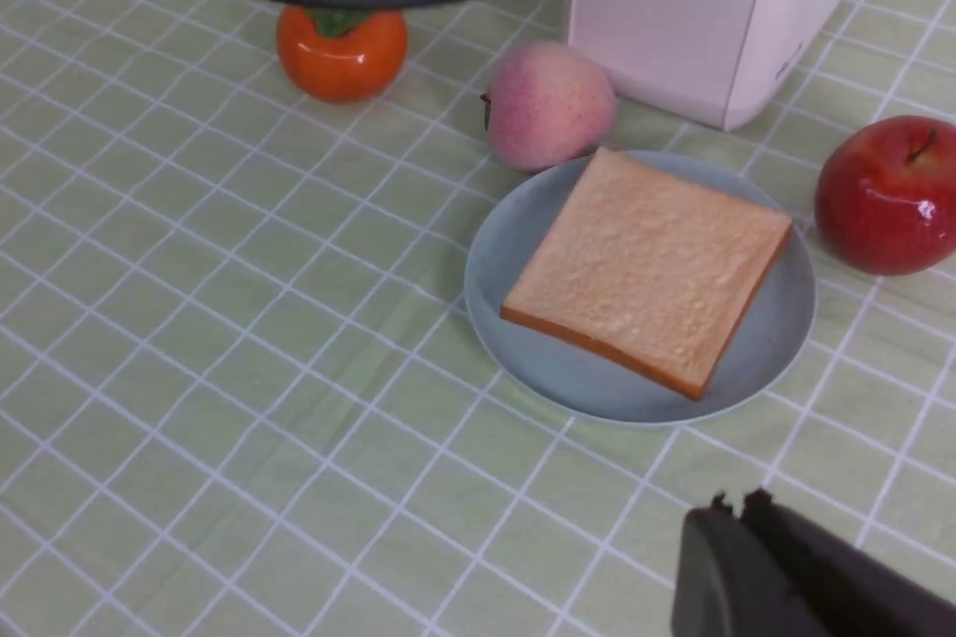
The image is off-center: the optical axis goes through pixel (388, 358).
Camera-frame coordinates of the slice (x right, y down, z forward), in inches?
5.2, -1.5, 18.6
